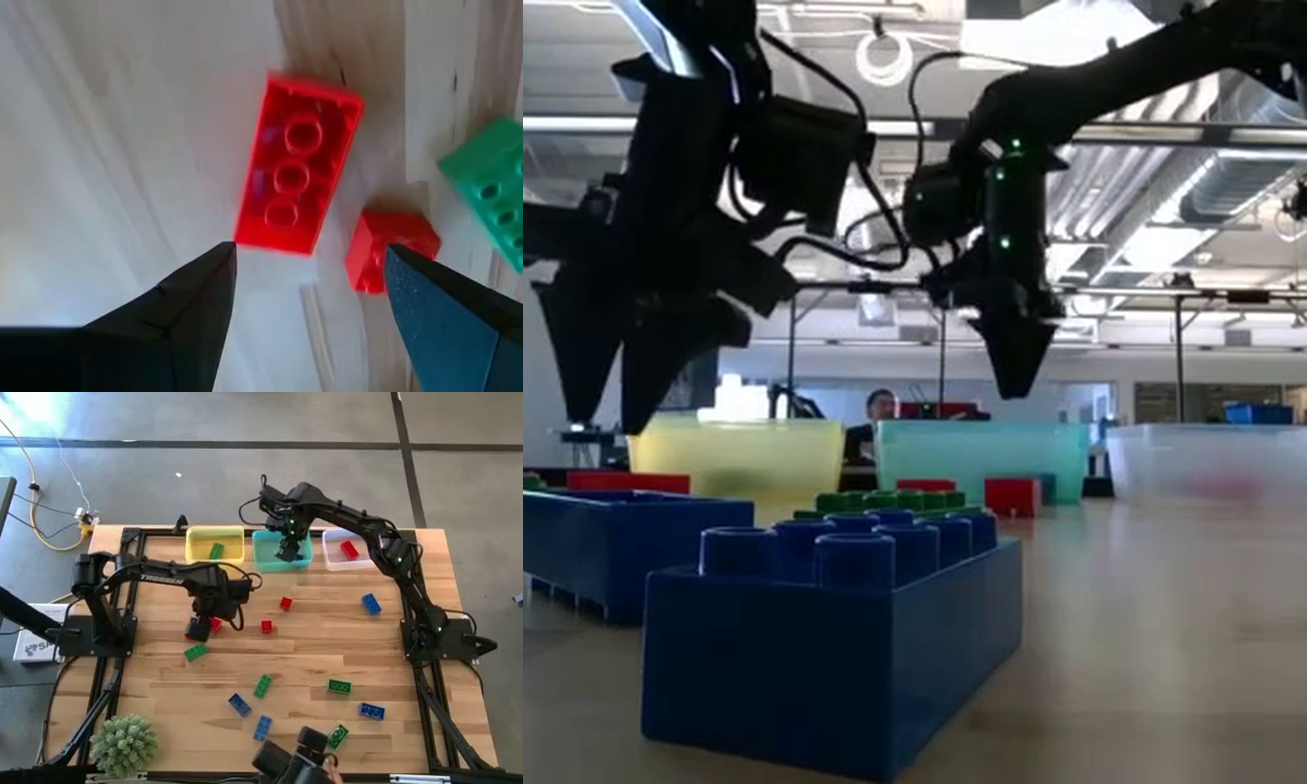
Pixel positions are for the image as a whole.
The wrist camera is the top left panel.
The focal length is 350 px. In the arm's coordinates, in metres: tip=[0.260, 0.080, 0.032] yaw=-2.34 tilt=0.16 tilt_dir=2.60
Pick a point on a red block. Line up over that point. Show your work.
Red block: pixel (297, 163)
Where the gripper would land: (309, 215)
Error right in the picture ~ -0.005 m
Error up in the picture ~ 0.022 m
Picture right, in the arm's axes = (cos(yaw), sin(yaw)) = (cos(-2.34), sin(-2.34)) = (-0.696, -0.718)
Picture up, in the arm's axes = (-sin(yaw), cos(yaw)) = (0.718, -0.696)
Move = error right * picture right + error up * picture up = -0.005 * (-0.696, -0.718) + 0.022 * (0.718, -0.696) = (0.019, -0.012) m
Goal = tip + move = (0.260, 0.080) + (0.019, -0.012) = (0.279, 0.068) m
Distance to move = sqrt(0.019**2 + (-0.012)**2) = 0.022 m
Already lined up (within 0.02 m)? 0.022 >= 0.02, so no
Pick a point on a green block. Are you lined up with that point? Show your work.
Green block: pixel (513, 191)
Where the gripper would land: (309, 215)
Error right in the picture ~ 0.078 m
Error up in the picture ~ 0.007 m
Picture right, in the arm's axes = (cos(yaw), sin(yaw)) = (cos(-2.34), sin(-2.34)) = (-0.696, -0.718)
Picture up, in the arm's axes = (-sin(yaw), cos(yaw)) = (0.718, -0.696)
Move = error right * picture right + error up * picture up = 0.078 * (-0.696, -0.718) + 0.007 * (0.718, -0.696) = (-0.049, -0.061) m
Goal = tip + move = (0.260, 0.080) + (-0.049, -0.061) = (0.211, 0.019) m
Distance to move = sqrt((-0.049)**2 + (-0.061)**2) = 0.078 m
Lined up (within 0.02 m)? 0.078 >= 0.02, so no
